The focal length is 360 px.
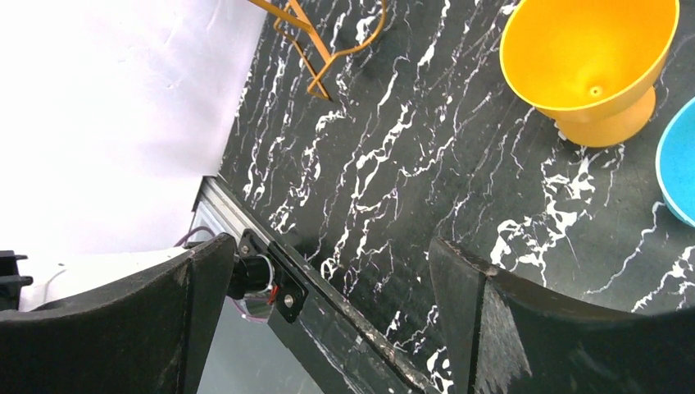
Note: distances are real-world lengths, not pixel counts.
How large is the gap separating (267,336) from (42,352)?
620mm

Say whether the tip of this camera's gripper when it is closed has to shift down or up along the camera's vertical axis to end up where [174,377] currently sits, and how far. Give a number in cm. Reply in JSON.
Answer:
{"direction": "down", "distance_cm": 3.2}

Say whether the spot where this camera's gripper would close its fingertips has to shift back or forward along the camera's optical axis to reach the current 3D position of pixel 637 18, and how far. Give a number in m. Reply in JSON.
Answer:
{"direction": "forward", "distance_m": 0.064}

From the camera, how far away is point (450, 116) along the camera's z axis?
0.42 m

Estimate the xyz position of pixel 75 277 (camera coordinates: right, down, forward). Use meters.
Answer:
(-0.303, 0.086, 0.391)

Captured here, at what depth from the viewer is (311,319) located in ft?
1.83

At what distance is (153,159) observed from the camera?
0.70 metres

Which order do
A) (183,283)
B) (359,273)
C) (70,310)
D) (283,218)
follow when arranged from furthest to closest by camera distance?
1. (283,218)
2. (359,273)
3. (183,283)
4. (70,310)

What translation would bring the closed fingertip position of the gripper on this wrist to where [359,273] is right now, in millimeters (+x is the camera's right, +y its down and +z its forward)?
(24, 85, 351)

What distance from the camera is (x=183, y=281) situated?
0.10m

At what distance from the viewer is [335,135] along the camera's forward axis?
54.0 cm

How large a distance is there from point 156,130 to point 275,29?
29.3 cm

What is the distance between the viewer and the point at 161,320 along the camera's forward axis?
9.1 centimetres

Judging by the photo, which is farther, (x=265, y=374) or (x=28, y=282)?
(x=265, y=374)

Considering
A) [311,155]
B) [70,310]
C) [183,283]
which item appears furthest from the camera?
[311,155]

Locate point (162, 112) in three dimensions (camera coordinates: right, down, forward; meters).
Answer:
(-0.349, -0.167, 0.665)

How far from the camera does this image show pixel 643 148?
0.991 feet

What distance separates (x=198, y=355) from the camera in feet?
0.38

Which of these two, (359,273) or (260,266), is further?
(260,266)

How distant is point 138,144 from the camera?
664mm

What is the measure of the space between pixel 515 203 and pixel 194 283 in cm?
34.1

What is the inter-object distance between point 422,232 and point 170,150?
1.786 ft

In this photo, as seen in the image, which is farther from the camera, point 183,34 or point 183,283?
point 183,34

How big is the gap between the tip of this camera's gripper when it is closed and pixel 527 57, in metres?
0.20

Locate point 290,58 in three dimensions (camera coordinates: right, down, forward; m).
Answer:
(-0.101, -0.248, 0.621)

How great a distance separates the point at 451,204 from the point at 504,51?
8.59 inches

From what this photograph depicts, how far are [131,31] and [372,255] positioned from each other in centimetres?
52.8
